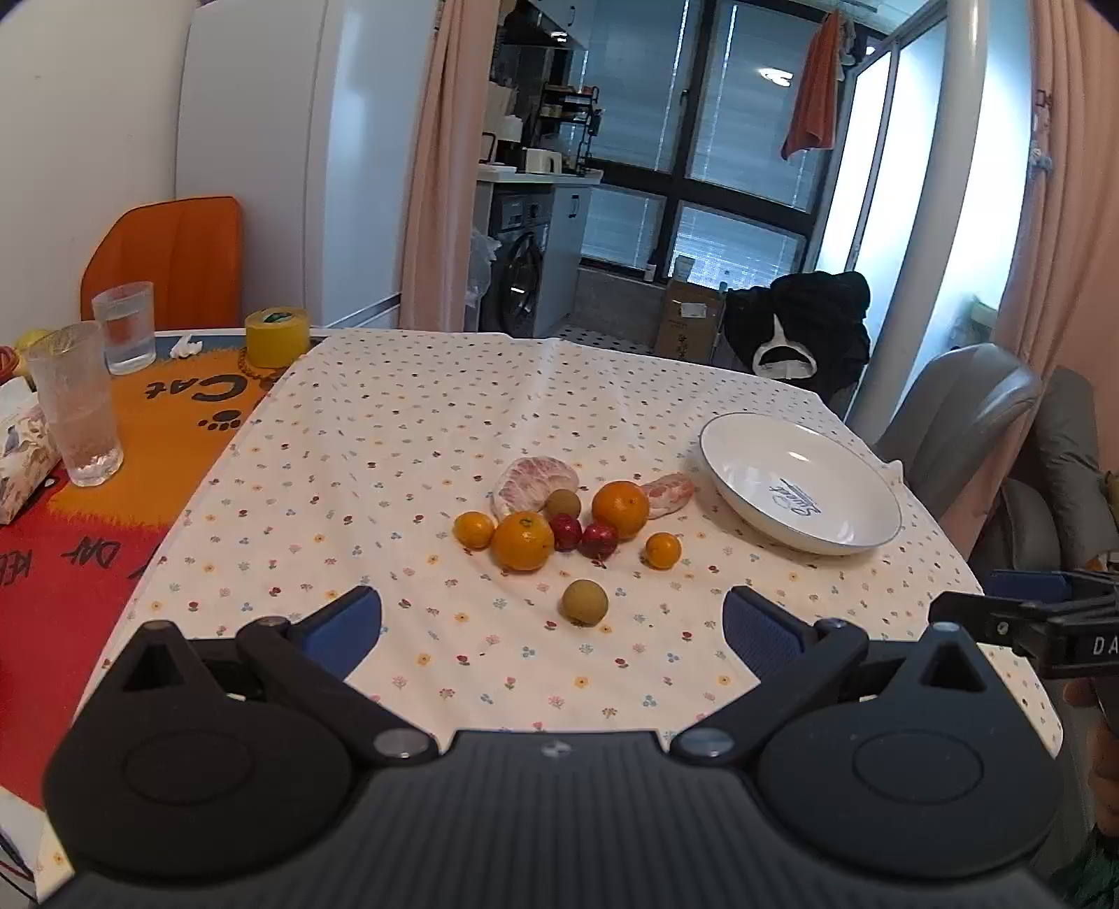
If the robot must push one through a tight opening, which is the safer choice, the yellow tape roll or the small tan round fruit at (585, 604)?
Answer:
the small tan round fruit
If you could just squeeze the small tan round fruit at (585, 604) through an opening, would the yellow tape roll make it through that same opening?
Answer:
no
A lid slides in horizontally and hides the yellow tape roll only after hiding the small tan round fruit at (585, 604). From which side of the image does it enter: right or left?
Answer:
right
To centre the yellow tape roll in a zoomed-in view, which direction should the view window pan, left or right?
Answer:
left
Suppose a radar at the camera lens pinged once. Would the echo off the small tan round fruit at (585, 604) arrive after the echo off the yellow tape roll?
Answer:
no
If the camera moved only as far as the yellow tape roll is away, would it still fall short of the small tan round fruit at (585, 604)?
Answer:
no
